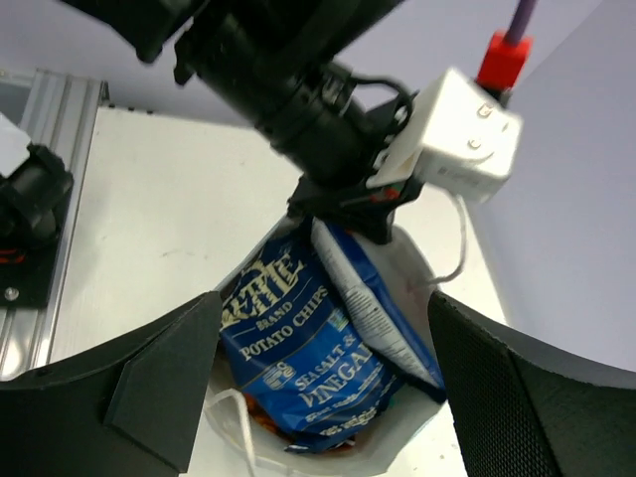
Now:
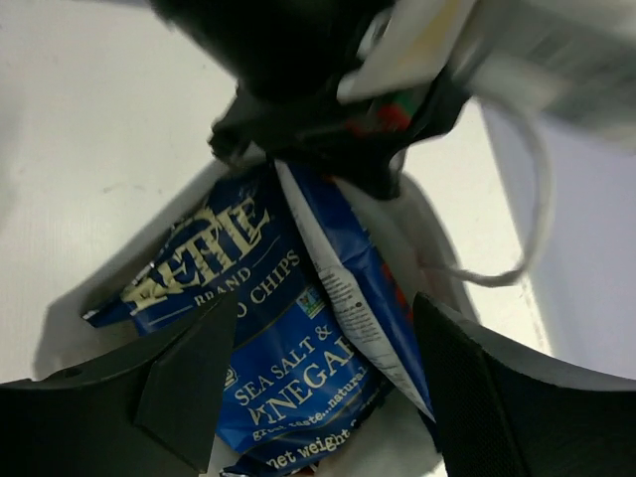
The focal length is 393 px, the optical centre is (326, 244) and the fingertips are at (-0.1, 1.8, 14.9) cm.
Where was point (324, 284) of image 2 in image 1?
[351, 300]
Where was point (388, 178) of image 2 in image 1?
[385, 228]
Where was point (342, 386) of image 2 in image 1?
[366, 377]
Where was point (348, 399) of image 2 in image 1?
[372, 385]
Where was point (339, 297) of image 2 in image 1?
[362, 306]
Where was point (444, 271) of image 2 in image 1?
[426, 285]
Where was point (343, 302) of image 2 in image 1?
[365, 309]
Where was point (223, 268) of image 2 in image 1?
[271, 303]
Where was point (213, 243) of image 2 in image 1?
[263, 286]
